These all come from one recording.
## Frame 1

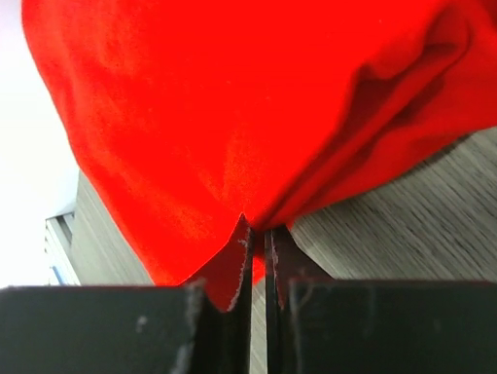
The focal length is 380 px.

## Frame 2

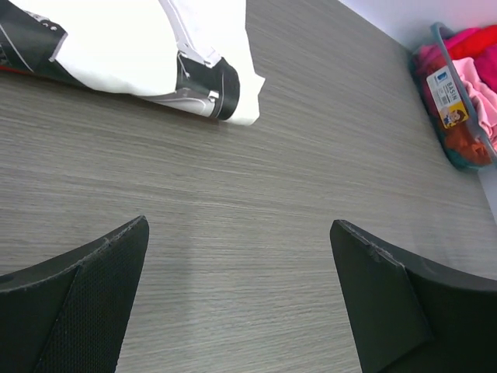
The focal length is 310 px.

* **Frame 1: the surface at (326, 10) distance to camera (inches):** 4.0
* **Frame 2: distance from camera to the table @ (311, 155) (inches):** 15.6
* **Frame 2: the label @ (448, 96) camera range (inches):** 24.9
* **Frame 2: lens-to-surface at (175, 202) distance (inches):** 10.5
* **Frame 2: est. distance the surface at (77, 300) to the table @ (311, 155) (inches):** 13.5
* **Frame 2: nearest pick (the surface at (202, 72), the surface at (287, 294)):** surface at (202, 72)
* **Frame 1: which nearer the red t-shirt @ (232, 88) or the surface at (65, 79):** red t-shirt @ (232, 88)
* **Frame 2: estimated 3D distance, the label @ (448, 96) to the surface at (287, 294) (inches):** 23.1
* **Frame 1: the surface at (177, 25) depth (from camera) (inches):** 5.9
